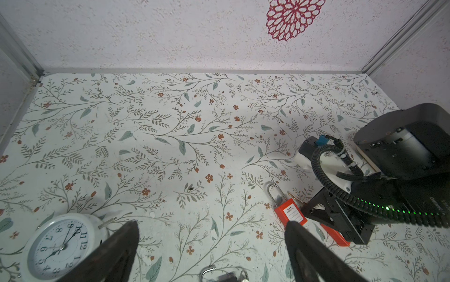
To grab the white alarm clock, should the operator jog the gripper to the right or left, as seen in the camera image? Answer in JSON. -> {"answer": "left"}
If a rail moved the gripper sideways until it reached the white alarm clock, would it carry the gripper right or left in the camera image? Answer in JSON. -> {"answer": "left"}
